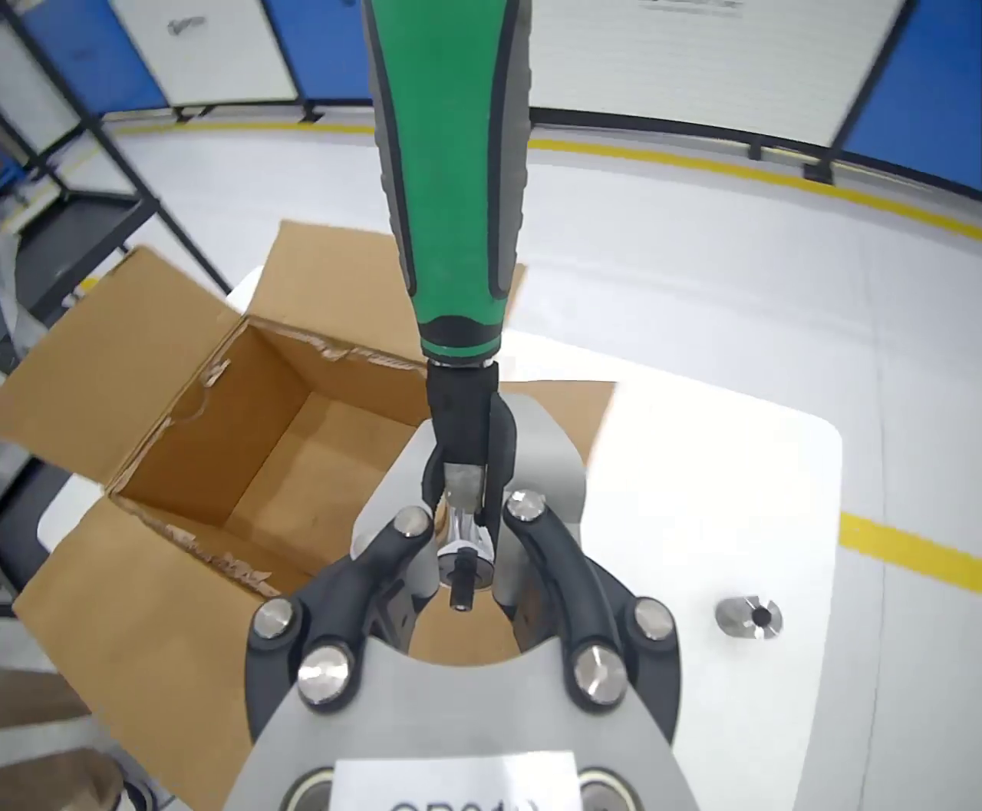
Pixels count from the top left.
The length of the small metal socket is about 2 inches.
